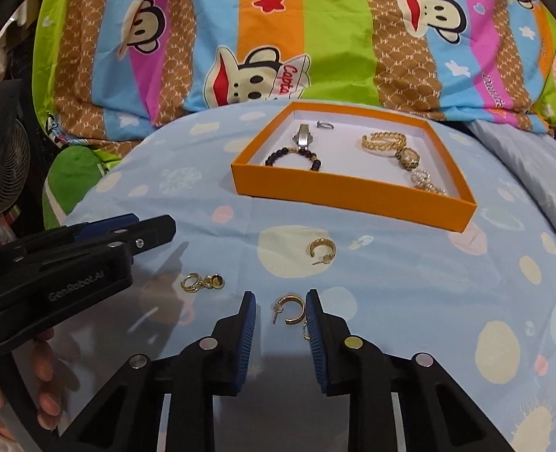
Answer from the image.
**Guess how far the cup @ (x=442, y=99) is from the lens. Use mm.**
I don't see any cup in this image.

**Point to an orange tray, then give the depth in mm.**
(x=341, y=198), 177 mm

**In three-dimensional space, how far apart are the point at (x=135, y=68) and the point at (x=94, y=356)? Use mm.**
621 mm

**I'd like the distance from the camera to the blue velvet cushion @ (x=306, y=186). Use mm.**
I can't spot any blue velvet cushion.

